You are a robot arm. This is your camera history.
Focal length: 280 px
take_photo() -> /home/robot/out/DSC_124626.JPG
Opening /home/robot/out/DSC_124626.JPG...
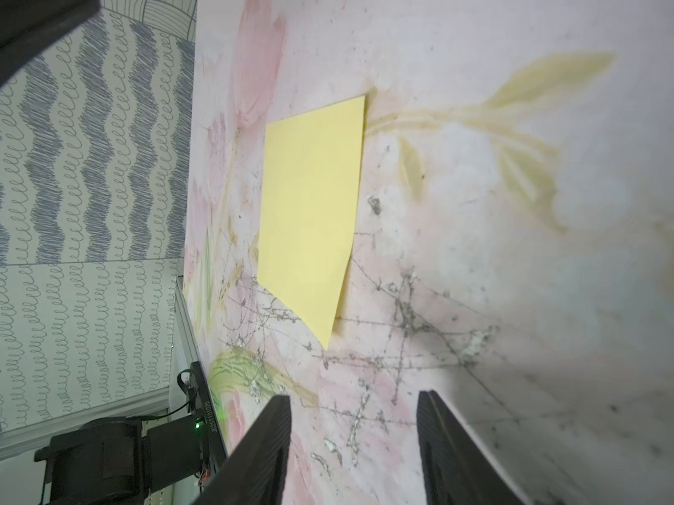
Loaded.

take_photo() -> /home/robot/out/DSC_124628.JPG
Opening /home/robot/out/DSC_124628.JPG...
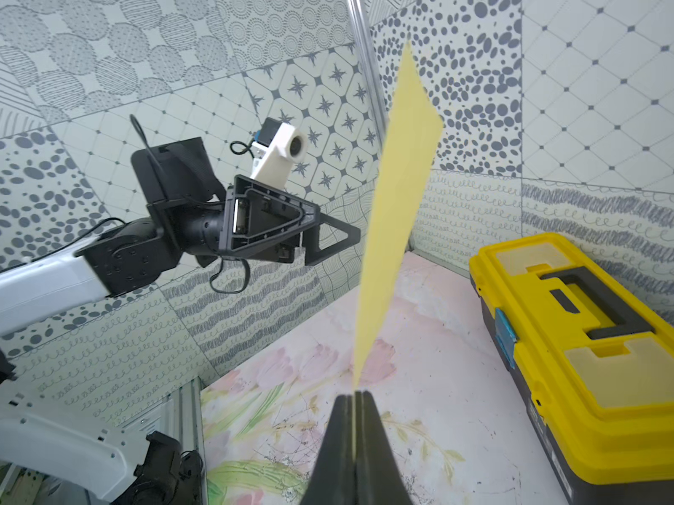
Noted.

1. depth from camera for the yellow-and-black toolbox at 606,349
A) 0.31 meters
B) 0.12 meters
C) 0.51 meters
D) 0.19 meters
A)
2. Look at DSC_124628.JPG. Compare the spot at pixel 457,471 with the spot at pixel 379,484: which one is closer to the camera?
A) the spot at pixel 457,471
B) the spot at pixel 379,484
B)
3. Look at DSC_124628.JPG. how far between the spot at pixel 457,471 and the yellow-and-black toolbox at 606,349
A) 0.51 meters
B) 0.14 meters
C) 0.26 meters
C)
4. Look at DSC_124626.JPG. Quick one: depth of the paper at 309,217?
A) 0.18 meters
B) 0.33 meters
A)
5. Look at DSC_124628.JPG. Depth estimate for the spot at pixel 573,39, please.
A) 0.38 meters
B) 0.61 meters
A)
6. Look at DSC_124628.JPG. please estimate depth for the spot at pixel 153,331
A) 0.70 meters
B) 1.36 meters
A)
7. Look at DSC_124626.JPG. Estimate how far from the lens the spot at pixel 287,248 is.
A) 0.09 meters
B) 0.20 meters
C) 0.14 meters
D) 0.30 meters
B)
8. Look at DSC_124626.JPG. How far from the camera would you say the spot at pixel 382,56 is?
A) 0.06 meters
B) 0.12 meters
B)
